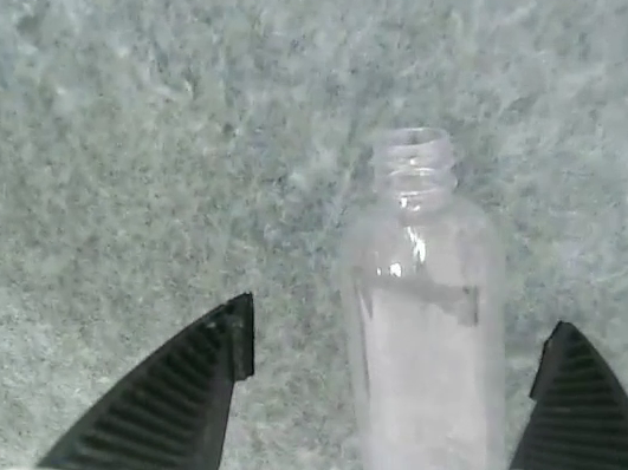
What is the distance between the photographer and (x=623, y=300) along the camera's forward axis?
0.166m

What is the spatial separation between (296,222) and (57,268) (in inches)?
3.60

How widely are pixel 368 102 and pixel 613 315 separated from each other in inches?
4.00

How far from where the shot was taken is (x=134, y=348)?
8.04 inches

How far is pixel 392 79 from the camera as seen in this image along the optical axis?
15.0cm

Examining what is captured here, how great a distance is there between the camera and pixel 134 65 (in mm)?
159

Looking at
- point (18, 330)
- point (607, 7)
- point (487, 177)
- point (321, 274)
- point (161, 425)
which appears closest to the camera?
point (161, 425)

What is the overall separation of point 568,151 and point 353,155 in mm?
60

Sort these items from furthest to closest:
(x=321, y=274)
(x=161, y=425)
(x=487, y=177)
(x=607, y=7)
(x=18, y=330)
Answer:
(x=18, y=330) → (x=321, y=274) → (x=487, y=177) → (x=607, y=7) → (x=161, y=425)

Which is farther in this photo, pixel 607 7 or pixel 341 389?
pixel 341 389

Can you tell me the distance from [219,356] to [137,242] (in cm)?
8.7

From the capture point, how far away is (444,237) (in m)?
0.165

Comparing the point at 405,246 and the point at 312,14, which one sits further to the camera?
the point at 405,246

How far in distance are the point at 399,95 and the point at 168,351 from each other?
0.307 feet

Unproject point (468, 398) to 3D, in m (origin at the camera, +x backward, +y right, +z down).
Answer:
(-0.171, 0.049, 0.052)

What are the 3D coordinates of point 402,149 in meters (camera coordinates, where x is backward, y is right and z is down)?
(-0.156, 0.026, -0.025)

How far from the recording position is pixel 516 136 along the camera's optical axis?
0.496 ft

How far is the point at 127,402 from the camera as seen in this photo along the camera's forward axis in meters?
0.094

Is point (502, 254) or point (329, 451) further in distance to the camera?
point (329, 451)

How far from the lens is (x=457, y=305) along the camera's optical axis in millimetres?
165

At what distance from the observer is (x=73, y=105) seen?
0.167 meters

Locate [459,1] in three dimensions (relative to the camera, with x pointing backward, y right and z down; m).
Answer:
(-0.140, 0.038, -0.061)

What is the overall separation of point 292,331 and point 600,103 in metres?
0.119
